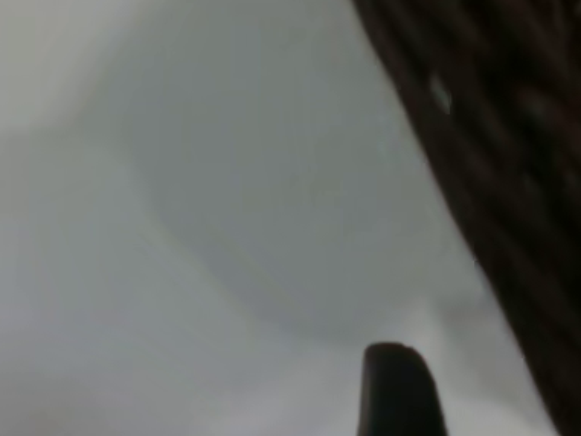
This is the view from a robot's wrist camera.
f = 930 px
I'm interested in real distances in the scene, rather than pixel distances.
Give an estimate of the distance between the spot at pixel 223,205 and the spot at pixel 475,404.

Approx. 3.0 inches

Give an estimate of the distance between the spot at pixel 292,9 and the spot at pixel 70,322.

Approx. 3.3 inches

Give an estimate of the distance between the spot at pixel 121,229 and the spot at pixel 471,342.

Approx. 3.3 inches

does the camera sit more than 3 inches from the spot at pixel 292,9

Yes

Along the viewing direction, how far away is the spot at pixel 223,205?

Approx. 7.9 inches

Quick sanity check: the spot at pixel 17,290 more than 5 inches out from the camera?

Yes

